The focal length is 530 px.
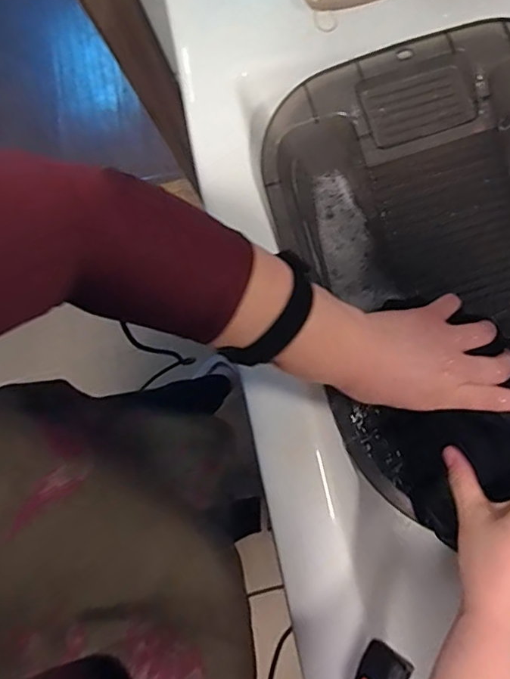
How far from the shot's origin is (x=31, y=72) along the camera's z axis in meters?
1.534

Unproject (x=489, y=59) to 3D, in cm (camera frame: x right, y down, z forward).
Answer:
(22.5, -26.9, 44.5)

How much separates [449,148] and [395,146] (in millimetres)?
53

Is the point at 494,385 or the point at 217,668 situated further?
the point at 494,385

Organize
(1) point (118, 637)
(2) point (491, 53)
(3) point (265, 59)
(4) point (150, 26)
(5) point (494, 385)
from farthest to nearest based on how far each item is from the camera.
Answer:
(4) point (150, 26) → (3) point (265, 59) → (2) point (491, 53) → (5) point (494, 385) → (1) point (118, 637)

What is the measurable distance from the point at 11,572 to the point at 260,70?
19.28 inches

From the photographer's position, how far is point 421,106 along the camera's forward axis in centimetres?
47.4

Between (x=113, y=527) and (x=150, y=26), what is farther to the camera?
(x=150, y=26)

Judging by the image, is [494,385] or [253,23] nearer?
[494,385]

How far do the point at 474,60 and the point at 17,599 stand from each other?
51.9 cm

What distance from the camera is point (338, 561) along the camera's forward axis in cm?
44.6

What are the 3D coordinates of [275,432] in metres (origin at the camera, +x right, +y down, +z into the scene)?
(0.022, 0.075, 0.463)

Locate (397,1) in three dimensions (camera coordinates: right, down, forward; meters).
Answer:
(0.153, -0.361, 0.501)

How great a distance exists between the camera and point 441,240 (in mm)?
502

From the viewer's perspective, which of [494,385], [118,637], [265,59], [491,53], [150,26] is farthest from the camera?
[150,26]

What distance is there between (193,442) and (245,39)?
412 millimetres

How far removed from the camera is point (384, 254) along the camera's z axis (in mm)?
525

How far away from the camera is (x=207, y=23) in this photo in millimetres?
534

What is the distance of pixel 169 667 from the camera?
0.232 metres

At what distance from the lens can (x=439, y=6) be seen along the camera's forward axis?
508 millimetres

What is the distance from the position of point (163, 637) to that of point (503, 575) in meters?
0.223

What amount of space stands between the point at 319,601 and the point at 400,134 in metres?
0.415

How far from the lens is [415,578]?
0.516 metres
